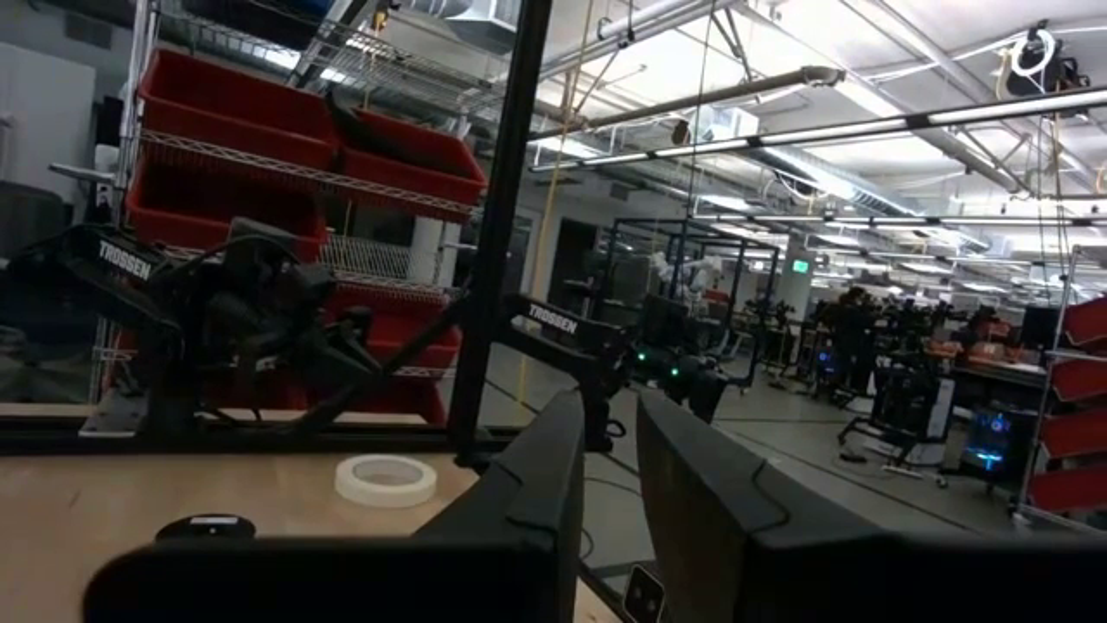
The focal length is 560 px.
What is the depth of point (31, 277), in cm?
67.3
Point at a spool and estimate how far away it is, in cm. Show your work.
Pixel: (383, 481)
Endpoints: (336, 481), (435, 481)
Apparent size = 435 - 336 = 99 px
Actual size ~ 10.5 cm
Distance = focal length * actual size / apparent size = 560 * 10.5 / 99 = 59.4 cm
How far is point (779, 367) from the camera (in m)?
5.108
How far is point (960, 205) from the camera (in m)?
5.005
